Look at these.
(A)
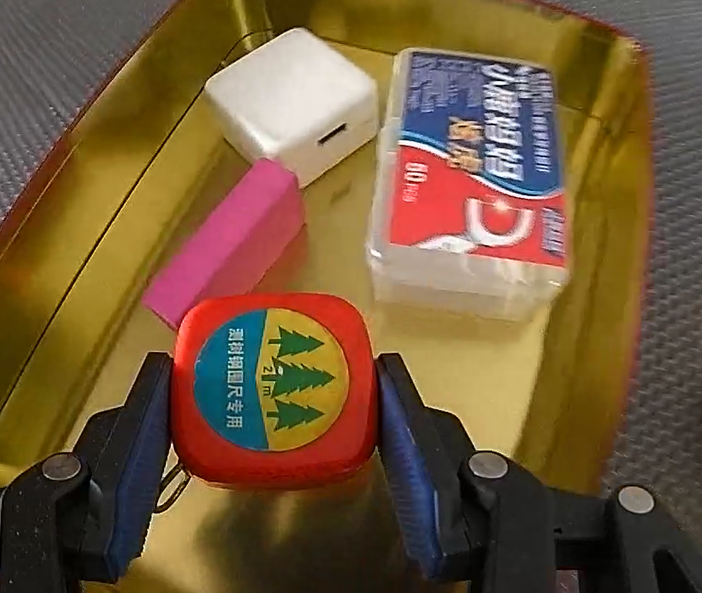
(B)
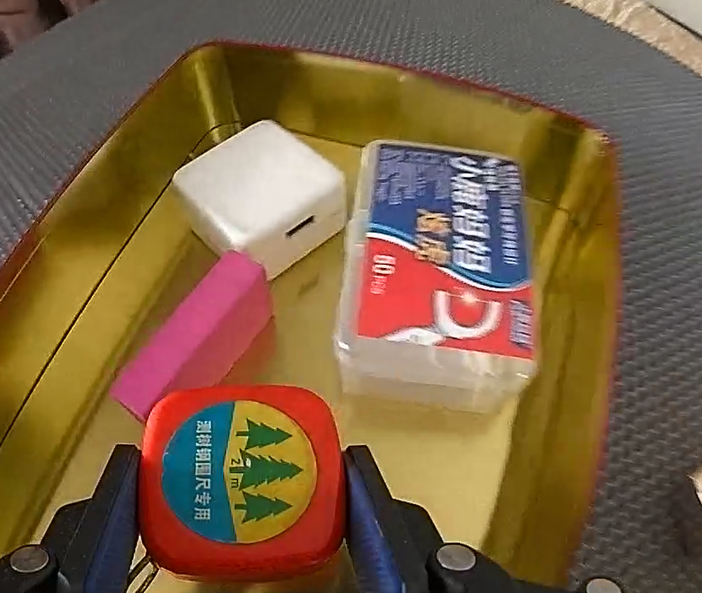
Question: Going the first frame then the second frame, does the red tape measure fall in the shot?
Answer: yes

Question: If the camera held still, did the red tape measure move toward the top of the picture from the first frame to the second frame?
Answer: no

